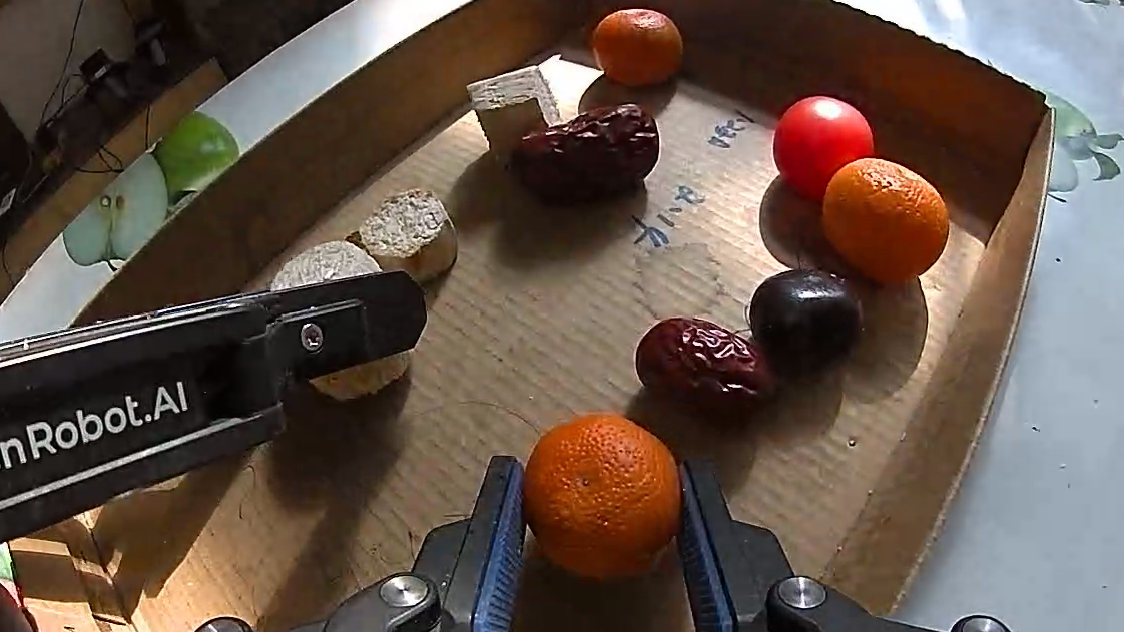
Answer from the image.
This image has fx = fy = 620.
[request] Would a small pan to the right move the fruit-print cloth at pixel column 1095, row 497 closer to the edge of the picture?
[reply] no
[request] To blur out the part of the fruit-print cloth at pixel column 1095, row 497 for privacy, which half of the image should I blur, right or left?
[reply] right
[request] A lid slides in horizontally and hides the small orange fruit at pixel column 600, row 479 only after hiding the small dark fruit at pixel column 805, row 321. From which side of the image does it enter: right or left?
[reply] right
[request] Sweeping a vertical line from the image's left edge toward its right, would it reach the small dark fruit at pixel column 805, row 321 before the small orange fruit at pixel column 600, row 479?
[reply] no
